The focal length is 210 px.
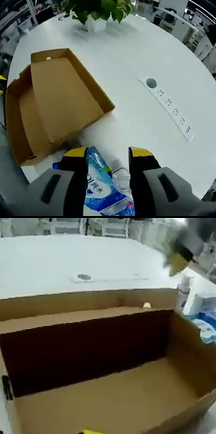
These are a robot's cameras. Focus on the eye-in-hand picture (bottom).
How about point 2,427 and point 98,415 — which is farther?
point 98,415

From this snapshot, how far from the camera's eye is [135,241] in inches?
50.69

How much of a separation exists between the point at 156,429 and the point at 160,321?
204 millimetres

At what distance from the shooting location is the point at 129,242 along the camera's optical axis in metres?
1.21

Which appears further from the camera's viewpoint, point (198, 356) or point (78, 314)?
point (78, 314)

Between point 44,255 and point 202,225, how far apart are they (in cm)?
57.3

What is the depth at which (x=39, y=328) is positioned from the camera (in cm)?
23.3

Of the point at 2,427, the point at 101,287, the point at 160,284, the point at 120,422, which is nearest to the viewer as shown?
the point at 2,427

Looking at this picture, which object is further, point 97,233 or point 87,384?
point 97,233

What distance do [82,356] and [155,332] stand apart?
13.9 cm

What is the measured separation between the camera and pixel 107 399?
0.28 m

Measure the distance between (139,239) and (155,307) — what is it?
3.43m

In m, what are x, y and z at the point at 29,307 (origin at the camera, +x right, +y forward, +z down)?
(-0.141, 0.367, -0.035)

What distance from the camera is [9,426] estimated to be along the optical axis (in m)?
0.21

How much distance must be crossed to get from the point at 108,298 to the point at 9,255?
1.474 ft

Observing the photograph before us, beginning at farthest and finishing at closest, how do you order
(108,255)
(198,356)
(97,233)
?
(97,233)
(108,255)
(198,356)

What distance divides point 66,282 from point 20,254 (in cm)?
27.9

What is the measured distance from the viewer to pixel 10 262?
0.62 m

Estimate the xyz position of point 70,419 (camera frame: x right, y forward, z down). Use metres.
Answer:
(-0.041, 0.240, 0.114)

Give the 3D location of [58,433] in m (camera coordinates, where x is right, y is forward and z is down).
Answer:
(-0.051, 0.219, 0.124)

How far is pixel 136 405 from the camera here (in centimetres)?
28.4

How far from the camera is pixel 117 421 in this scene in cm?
25.5

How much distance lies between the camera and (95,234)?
3.25 metres
